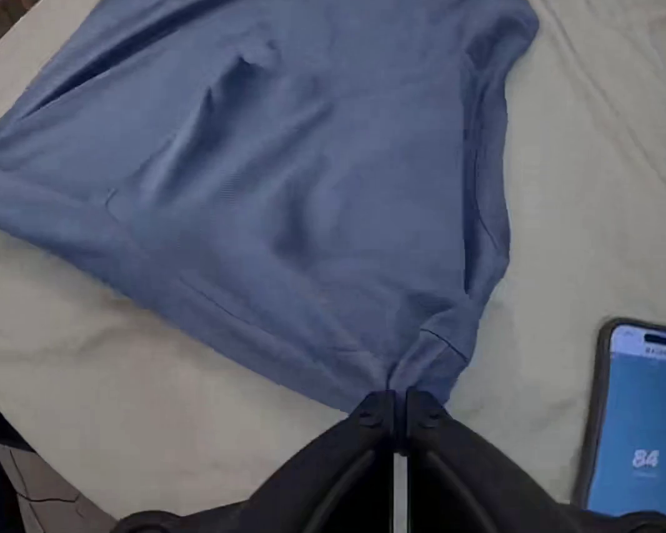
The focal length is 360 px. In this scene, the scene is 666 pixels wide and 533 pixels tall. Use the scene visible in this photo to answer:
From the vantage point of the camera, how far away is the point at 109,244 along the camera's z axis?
0.20 meters

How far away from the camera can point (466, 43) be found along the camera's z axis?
0.23m

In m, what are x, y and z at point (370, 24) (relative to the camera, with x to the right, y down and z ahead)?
(0.024, -0.206, 0.257)

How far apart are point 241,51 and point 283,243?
19.3 cm

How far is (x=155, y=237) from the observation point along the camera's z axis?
202mm

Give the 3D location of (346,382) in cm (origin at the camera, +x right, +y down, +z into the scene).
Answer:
(0.5, 5.3, 15.6)

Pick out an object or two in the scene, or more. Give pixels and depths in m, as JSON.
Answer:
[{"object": "blue short-sleeved shirt", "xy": [293, 135], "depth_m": 0.222}]

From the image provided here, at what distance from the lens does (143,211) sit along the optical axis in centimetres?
21.2

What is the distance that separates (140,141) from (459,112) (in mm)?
237

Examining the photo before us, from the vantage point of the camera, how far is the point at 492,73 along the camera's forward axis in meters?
0.23

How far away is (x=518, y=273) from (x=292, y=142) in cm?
16.0

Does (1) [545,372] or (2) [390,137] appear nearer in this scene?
(1) [545,372]

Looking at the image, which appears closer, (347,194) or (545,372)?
(545,372)

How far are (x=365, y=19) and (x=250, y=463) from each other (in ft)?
1.11

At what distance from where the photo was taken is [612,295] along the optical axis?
163 millimetres

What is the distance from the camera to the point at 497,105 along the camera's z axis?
0.22m

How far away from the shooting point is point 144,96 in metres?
0.27

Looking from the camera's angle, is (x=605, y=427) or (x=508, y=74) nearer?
(x=605, y=427)
